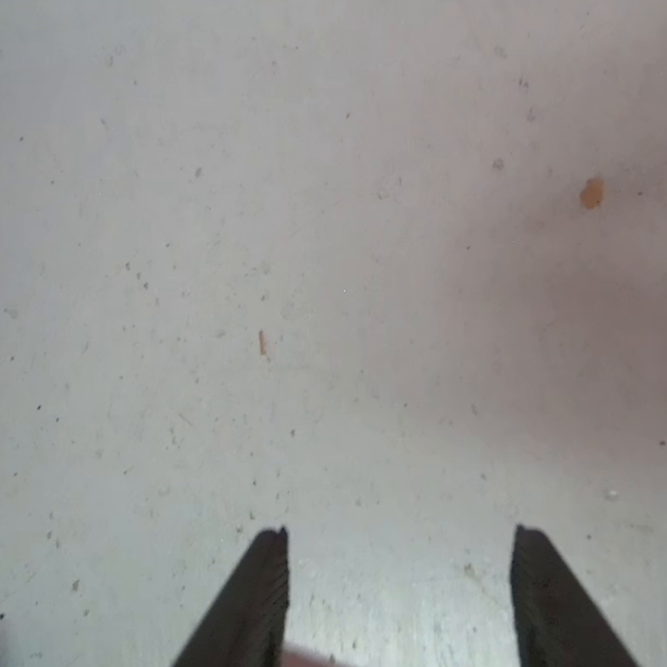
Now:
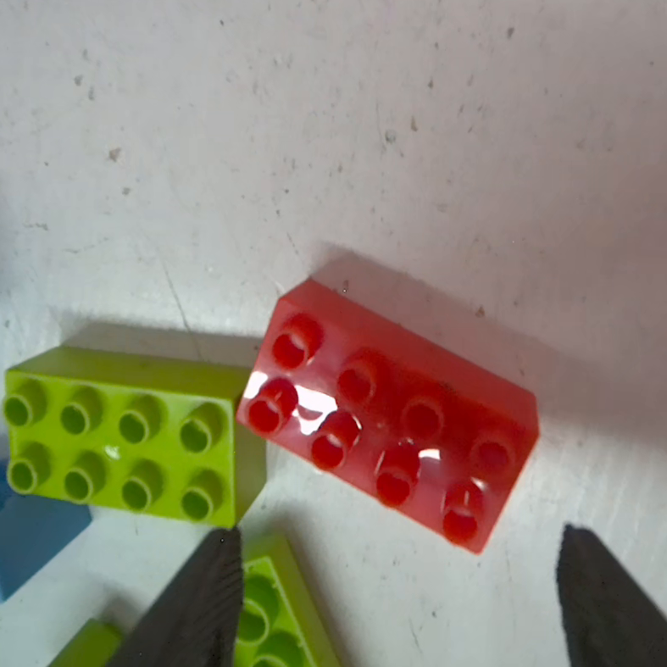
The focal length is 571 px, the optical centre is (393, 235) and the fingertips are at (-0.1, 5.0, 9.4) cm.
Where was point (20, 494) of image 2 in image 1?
out of view
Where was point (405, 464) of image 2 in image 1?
out of view
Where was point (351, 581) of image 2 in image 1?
out of view
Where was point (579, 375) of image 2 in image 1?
out of view
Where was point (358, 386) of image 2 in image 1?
out of view
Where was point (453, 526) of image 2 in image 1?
out of view
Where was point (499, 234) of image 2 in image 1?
[327, 588]
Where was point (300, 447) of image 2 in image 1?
out of view
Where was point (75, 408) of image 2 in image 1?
out of view
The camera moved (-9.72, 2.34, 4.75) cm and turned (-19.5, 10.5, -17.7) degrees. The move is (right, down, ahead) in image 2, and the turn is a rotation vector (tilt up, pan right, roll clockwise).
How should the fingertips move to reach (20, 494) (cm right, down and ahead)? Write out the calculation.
Match in image 1: out of view, so can't triangulate
Estimated depth ≈ 14.4 cm
Right of the camera ≈ -9.4 cm
Down from the camera ≈ 6.1 cm
Offset = (right, down, depth) - fingertips = (-9.4, 6.1, 14.4) - (-0.1, 5.0, 9.4) = (-9.3, 1.1, 5.0) cm
Between the fingers? no
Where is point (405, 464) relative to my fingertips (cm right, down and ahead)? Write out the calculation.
Match in image 1: out of view, so can't triangulate
Estimated depth ≈ 12.5 cm
Right of the camera ≈ 0.3 cm
Down from the camera ≈ 4.7 cm
Offset = (right, down, depth) - fingertips = (0.3, 4.7, 12.5) - (-0.1, 5.0, 9.4) = (0.4, -0.3, 3.1) cm
Between the fingers? no
